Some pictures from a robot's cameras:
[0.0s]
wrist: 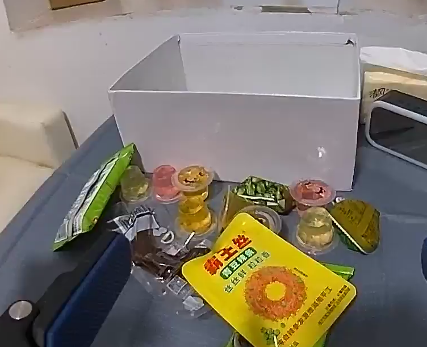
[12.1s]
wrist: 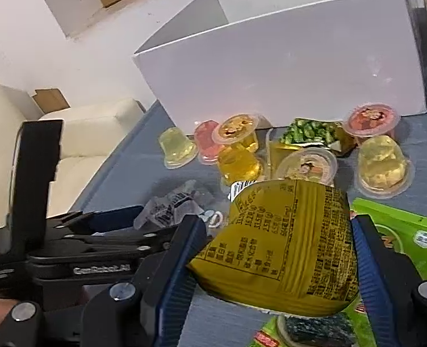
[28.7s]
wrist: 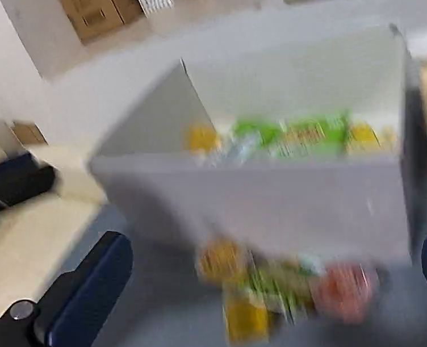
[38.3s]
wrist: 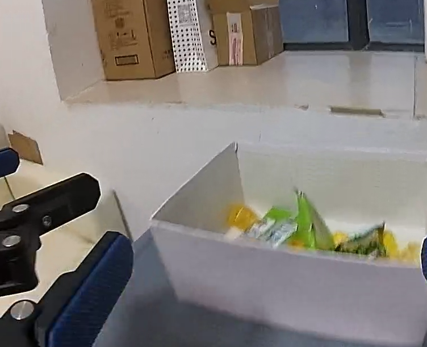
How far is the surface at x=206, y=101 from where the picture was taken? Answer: 0.692 metres
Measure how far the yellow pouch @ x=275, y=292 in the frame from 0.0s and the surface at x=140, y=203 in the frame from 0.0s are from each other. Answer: 0.207 metres
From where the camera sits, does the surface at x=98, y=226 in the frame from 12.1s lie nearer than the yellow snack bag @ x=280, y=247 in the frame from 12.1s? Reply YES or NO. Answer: NO
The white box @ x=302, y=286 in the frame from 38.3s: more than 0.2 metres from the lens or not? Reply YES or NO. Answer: YES
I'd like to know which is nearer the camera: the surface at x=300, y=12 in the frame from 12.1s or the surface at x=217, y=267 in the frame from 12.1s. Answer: The surface at x=217, y=267 in the frame from 12.1s
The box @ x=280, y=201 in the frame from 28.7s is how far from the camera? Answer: 0.236 metres
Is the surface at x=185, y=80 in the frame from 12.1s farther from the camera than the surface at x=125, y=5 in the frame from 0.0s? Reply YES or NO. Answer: NO
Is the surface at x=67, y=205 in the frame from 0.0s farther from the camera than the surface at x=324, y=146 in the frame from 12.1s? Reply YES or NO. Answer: YES
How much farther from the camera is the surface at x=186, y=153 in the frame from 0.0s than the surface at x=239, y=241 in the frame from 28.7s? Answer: 0.110 metres
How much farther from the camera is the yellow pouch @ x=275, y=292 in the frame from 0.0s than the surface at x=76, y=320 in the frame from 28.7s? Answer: 0.181 metres
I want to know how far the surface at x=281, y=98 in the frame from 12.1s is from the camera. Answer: 0.316 metres
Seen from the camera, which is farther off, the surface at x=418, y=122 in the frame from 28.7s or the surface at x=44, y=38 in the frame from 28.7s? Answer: The surface at x=44, y=38 in the frame from 28.7s
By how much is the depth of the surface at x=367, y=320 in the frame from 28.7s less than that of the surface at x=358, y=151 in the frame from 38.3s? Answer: 0.195 metres
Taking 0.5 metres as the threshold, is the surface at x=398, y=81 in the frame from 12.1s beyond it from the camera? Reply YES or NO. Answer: NO
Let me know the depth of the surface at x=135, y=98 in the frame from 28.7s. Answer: 0.764 metres
